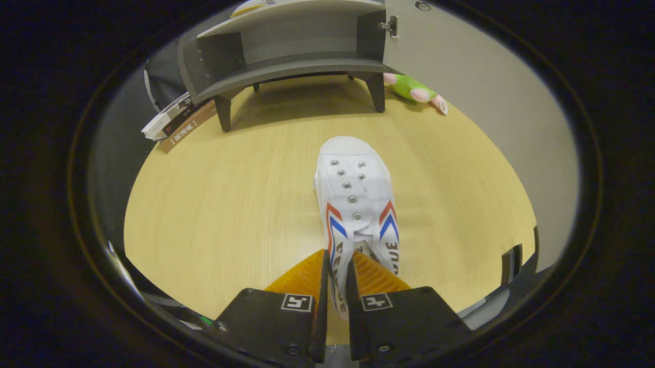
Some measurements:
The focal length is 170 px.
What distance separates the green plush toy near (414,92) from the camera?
29.5 cm
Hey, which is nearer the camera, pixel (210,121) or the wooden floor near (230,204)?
the wooden floor near (230,204)
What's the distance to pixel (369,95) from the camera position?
37.3 cm
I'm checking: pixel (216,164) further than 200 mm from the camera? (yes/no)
yes
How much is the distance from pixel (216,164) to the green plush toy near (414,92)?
46.4 cm
